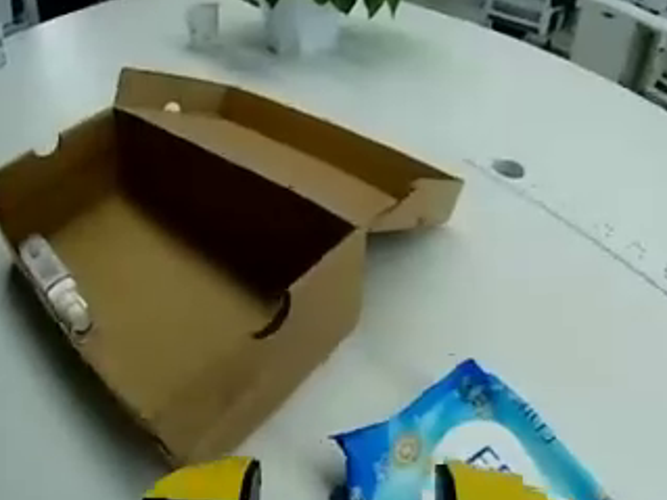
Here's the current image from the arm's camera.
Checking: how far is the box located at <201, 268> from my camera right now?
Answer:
~33.9 cm
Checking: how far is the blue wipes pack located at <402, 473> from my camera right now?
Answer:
~20.1 cm
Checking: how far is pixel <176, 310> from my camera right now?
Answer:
~30.8 cm
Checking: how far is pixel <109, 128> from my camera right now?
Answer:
~37.4 cm
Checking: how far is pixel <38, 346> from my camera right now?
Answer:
~27.7 cm
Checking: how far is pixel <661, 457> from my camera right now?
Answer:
~22.2 cm
